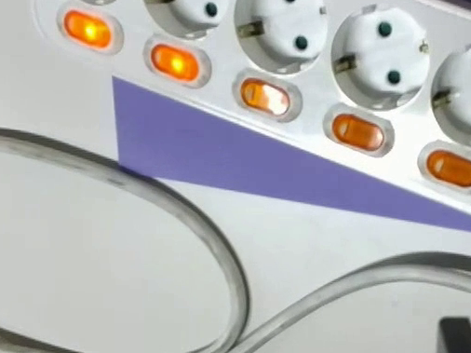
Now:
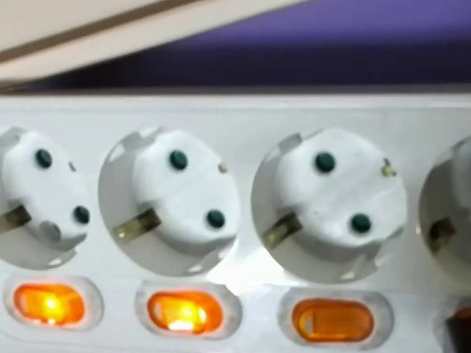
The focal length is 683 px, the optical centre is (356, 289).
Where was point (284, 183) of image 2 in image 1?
out of view
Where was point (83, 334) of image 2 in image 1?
[103, 57]
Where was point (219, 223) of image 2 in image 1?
[212, 12]
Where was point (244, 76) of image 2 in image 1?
out of view
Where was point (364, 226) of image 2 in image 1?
[303, 45]
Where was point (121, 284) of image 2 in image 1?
[139, 31]
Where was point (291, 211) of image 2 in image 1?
[260, 20]
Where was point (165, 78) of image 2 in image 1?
out of view
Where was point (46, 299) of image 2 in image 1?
[87, 25]
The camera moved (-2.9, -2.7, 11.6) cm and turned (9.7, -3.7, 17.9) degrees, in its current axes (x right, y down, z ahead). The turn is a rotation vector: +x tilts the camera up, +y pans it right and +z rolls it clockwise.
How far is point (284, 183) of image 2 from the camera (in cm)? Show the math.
Same point in image 1: out of view, so can't triangulate
Depth ≈ 18.4 cm
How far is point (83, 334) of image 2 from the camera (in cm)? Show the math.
Same point in image 1: (103, 57)
Lens distortion: small
With the camera's turn undone = (103, 57) rotated by (-9.7, 3.7, -17.9) degrees = (121, 258)
Parallax in y = 258 − 334 = -76 px
Pixels from centre = 258 − 289 = -31 px
Depth = (focal length × move down − pixels from centre × move ahead) / parallax = (683 × (-2.7) − (-31) × 11.6) / (-76) = (-1844.1 − (-359.6)) / (-76) = -1484.5 / (-76) = 19.5 cm
